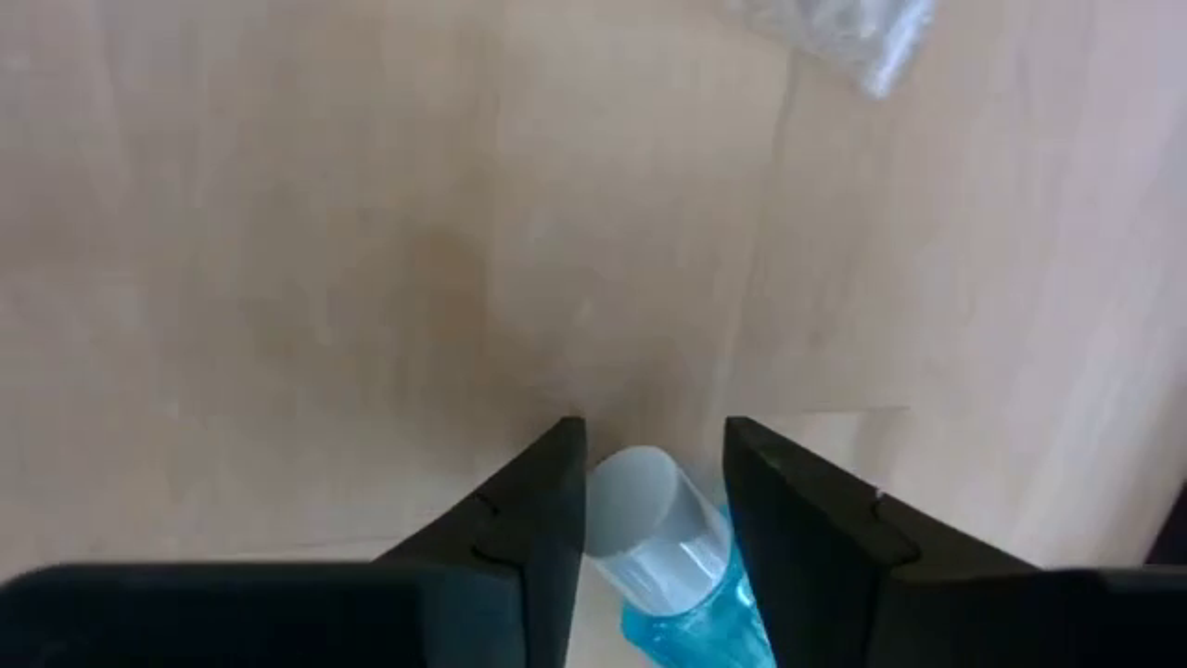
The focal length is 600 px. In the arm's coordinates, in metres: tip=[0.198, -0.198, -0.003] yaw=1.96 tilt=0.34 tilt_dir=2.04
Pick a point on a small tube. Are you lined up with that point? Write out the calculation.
Small tube: at (661, 555)
Spot straight below the gripper: (653, 438)
Gap right in the picture ≈ -0.004 m
Gap up in the picture ≈ -0.013 m
Picture right, in the arm's axes = (cos(yaw), sin(yaw)) = (cos(1.96), sin(1.96)) = (-0.379, 0.925)
Picture up, in the arm's axes = (-sin(yaw), cos(yaw)) = (-0.925, -0.379)
Move = gap right × picture right + gap up × picture up = -0.004 × (-0.379, 0.925) + (-0.013) × (-0.925, -0.379) = (0.014, 0.001) m
New position = tip + move = (0.198, -0.198) + (0.014, 0.001) = (0.212, -0.197) m
Length of the move = √(0.014² + 0.001²) = 0.014 m
Lined up (within 0.02 m)? 0.014 < 0.02, so yes
